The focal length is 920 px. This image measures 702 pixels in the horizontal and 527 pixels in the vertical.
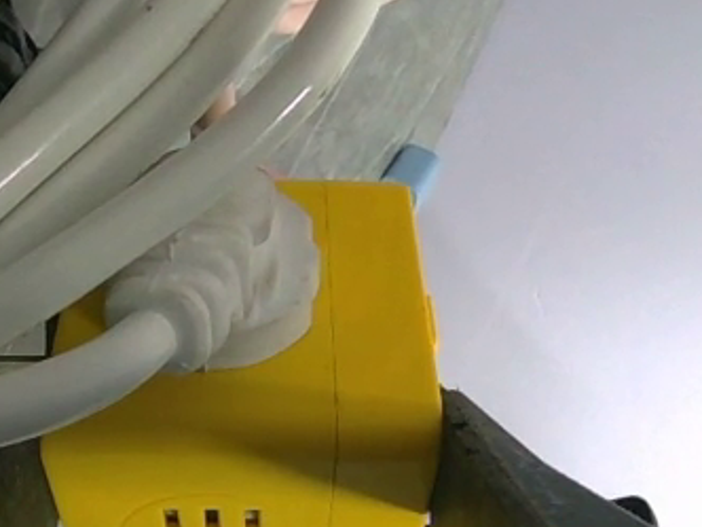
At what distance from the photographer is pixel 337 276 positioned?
144mm

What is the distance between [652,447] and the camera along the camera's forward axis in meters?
0.808

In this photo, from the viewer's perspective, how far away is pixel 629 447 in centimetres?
81.2

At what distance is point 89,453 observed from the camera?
0.125 meters

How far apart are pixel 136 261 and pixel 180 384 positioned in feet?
0.069

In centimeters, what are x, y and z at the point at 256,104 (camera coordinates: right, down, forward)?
(-1.2, -2.0, 11.6)

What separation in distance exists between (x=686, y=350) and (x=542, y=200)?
177mm

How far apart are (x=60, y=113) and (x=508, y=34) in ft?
2.427

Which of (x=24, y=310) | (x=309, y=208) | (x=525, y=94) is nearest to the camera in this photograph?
(x=24, y=310)

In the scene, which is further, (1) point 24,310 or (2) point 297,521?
(2) point 297,521

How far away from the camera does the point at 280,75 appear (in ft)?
0.385

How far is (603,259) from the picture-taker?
804 mm

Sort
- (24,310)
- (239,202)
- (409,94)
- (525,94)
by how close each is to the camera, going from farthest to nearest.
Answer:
1. (525,94)
2. (409,94)
3. (239,202)
4. (24,310)

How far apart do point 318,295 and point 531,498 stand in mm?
54

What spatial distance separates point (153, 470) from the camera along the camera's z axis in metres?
0.128

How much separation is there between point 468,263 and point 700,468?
26.6 cm

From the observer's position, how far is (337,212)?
154 millimetres

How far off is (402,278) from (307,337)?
2.0cm

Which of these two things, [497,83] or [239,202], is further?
[497,83]

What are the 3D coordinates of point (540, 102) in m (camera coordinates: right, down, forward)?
(0.162, -0.138, 0.804)

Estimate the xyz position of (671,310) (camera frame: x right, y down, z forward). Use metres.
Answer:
(0.272, 0.040, 0.796)

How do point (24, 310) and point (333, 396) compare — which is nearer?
point (24, 310)

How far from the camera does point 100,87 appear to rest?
10.8cm
